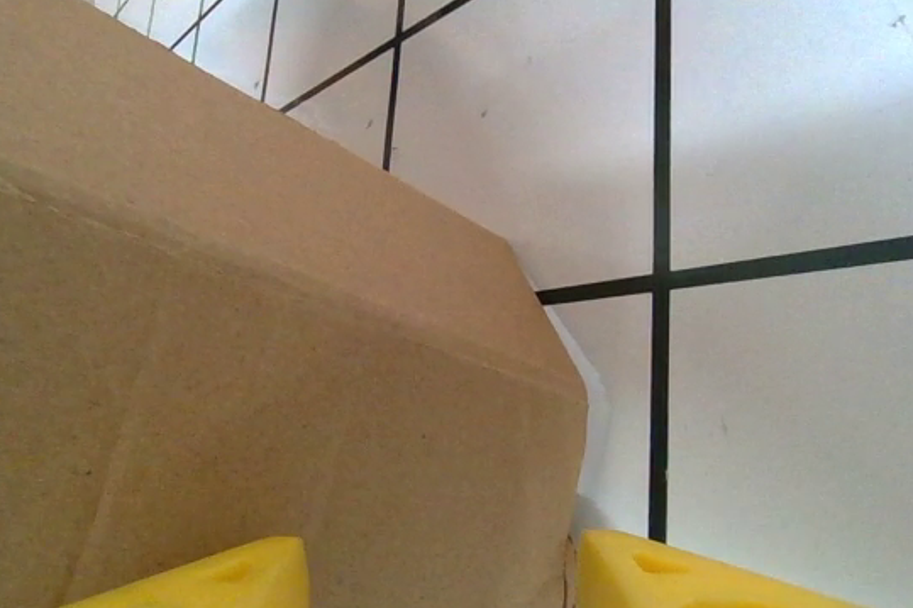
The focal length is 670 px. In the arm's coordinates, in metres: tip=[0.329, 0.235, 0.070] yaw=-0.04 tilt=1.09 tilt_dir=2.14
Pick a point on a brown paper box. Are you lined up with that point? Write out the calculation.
Brown paper box: at (222, 334)
Going straight down, the gripper lands at: (661, 565)
Gap right in the picture ≈ -0.003 m
Gap up in the picture ≈ 0.028 m
Picture right, in the arm's axes = (cos(yaw), sin(yaw)) = (cos(-0.04), sin(-0.04)) = (0.999, -0.040)
Picture up, in the arm's axes = (-sin(yaw), cos(yaw)) = (0.040, 0.999)
Move = gap right × picture right + gap up × picture up = -0.003 × (0.999, -0.040) + 0.028 × (0.040, 0.999) = (-0.002, 0.028) m
Goal = tip + move = (0.329, 0.235) + (-0.002, 0.028) = (0.327, 0.263) m
Length of the move = √((-0.002)² + 0.028²) = 0.028 m
Lined up (within 0.02 m)? 0.028 ≥ 0.02, so no
